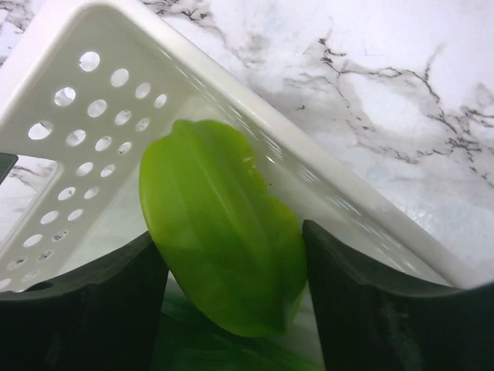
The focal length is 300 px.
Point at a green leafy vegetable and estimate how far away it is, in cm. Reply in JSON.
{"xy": [228, 241], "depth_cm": 10.6}
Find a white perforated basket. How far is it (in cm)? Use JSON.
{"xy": [50, 88], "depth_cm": 9.8}
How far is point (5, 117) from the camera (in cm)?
9.4
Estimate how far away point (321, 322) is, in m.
0.110
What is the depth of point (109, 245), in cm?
17.8
